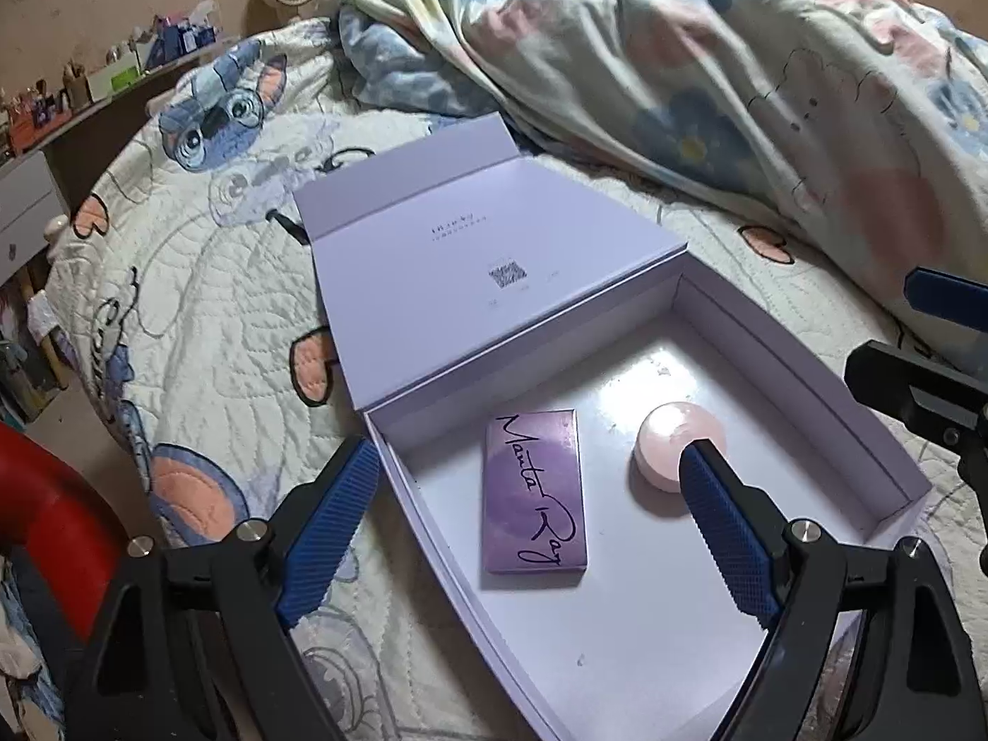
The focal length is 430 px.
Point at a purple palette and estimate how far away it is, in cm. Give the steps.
Pixel: (536, 491)
Endpoints: (482, 493), (582, 491)
Size in pixels = sqrt((582 - 482)^2 + (493 - 491)^2) = 100 px
Real size: about 5.1 cm
Distance from the camera = focal length * real size / size in pixels = 430 * 5.1 / 100 = 21.9 cm
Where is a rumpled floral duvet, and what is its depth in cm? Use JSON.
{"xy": [739, 78], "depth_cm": 33.2}
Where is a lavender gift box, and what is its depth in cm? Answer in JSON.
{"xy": [676, 636], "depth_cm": 16.4}
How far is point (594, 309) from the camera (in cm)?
25.0
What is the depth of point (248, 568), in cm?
5.7
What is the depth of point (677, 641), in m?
0.162
